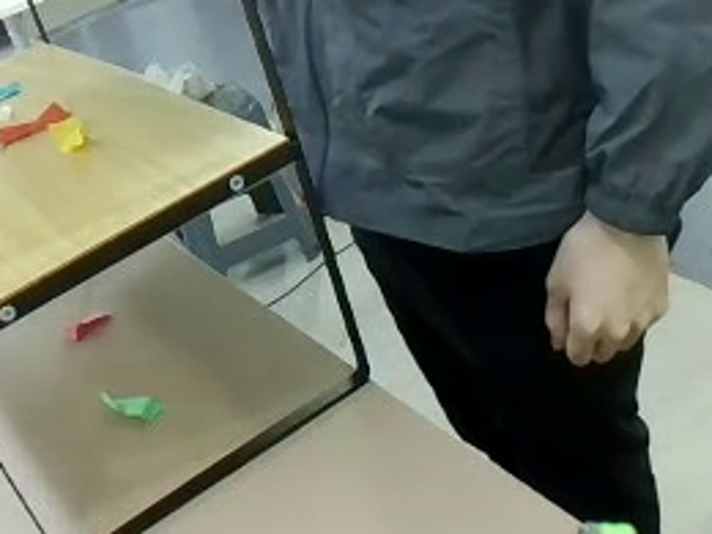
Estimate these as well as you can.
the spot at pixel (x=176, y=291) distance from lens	28 in
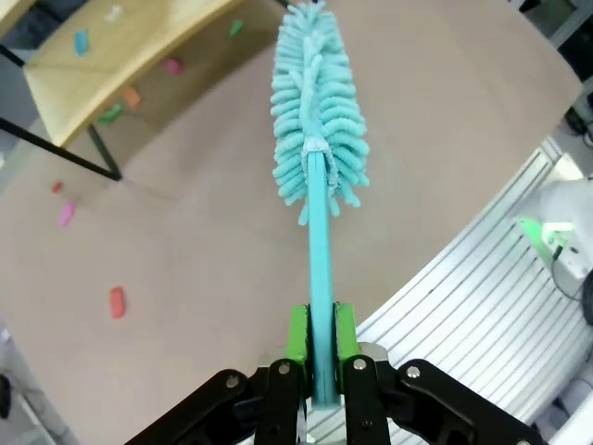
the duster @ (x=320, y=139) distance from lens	7 in
